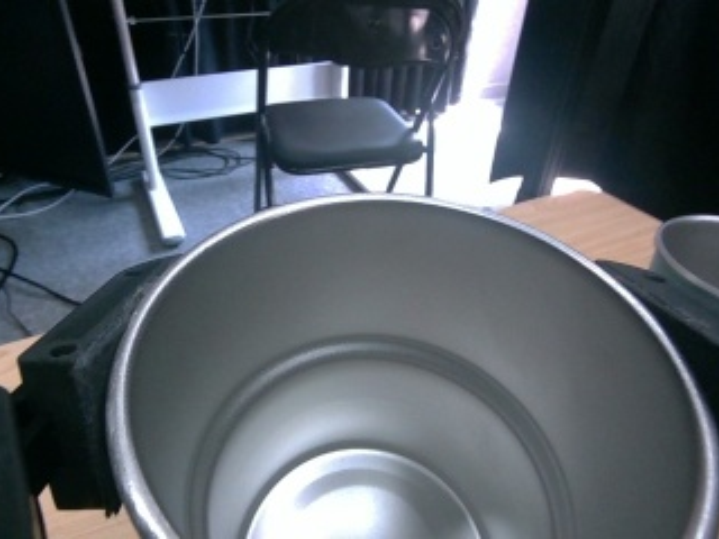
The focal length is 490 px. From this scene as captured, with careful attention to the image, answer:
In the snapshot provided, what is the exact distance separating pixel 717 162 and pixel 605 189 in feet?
1.122

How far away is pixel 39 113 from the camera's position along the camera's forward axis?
1.410 meters

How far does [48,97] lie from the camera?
1.363 m

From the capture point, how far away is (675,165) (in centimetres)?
140.8

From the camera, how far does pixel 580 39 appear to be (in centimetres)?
133.1

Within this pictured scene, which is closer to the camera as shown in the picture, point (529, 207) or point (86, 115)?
point (529, 207)

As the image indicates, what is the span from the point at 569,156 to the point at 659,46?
14.25 inches

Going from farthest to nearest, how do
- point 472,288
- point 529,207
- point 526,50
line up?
point 526,50, point 529,207, point 472,288

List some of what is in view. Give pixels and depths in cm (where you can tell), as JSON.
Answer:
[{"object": "chair", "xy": [340, 129], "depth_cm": 120.4}, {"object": "steel cup", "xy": [414, 380]}]

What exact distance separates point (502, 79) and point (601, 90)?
1272 millimetres

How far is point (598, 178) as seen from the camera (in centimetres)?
163.7

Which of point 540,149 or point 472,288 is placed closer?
point 472,288

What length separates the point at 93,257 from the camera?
1456 mm

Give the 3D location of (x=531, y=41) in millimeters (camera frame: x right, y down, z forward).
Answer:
(508, -678, 1464)

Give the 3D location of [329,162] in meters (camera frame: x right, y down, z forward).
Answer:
(-0.070, -0.243, 1.109)

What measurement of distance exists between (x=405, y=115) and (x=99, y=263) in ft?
4.986

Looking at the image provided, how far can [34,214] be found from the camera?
1.621 m

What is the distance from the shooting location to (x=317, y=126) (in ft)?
3.958
